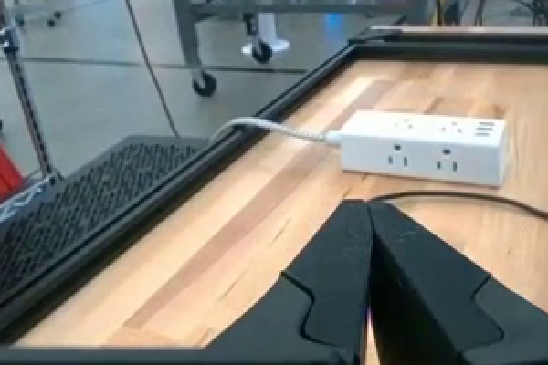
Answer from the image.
Which side of the image should the white power strip move toward to become horizontally centred?
Options: left | right
left
With the gripper fingers opening to 4.8 inches, is the white power strip narrow enough to fit between them?
Options: No | Yes
Yes
